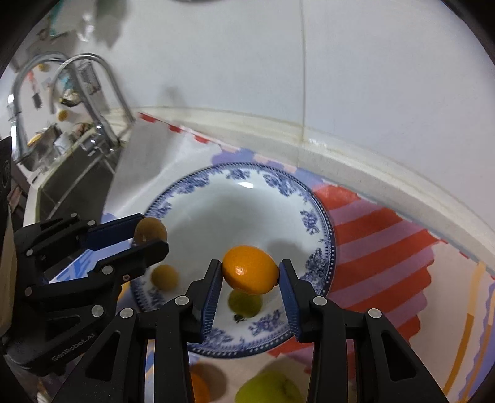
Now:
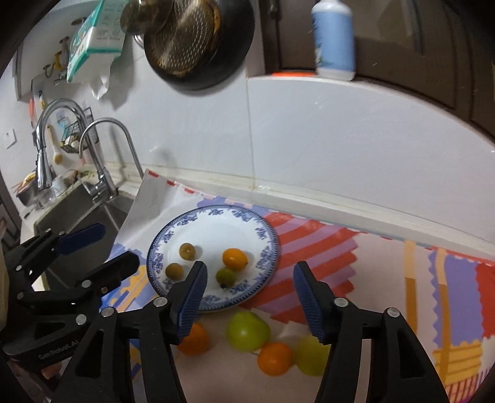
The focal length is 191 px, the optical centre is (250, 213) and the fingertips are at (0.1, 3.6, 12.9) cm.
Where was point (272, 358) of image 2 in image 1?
out of view
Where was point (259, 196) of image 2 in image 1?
[309, 155]
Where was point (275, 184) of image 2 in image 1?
[337, 141]
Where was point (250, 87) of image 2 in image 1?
out of view
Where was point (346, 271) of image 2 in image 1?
[418, 299]
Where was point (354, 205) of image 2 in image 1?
[442, 199]
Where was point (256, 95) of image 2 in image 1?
out of view
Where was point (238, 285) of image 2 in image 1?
[264, 319]
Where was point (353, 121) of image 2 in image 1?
out of view
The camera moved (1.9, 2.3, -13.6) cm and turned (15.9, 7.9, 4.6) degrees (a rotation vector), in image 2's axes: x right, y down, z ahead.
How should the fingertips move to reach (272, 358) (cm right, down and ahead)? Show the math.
In image 1: out of view, so can't triangulate
Estimated depth ≈ 15.0 cm
Right of the camera ≈ 2.2 cm
Down from the camera ≈ 14.6 cm
Offset = (right, down, depth) − fingertips = (2.2, 14.6, 15.0) − (0.1, 3.6, 12.9) = (2.1, 11.0, 2.1) cm
Would the fingertips close on that exact spot? no
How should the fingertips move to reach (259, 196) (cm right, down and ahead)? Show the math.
In image 1: (309, 155)
Lens distortion: too large to triangulate
Estimated depth ≈ 36.1 cm
Right of the camera = (x − centre x) × depth ÷ focal length = (259 − 250) × 36.1 ÷ 191 = 1.7 cm
Down from the camera = (y − centre y) × depth ÷ focal length = (196 − 213) × 36.1 ÷ 191 = -3.2 cm
Offset = (right, down, depth) − fingertips = (1.7, -3.2, 36.1) − (0.1, 3.6, 12.9) = (1.6, -6.8, 23.2) cm
Would the fingertips close on that exact spot? no
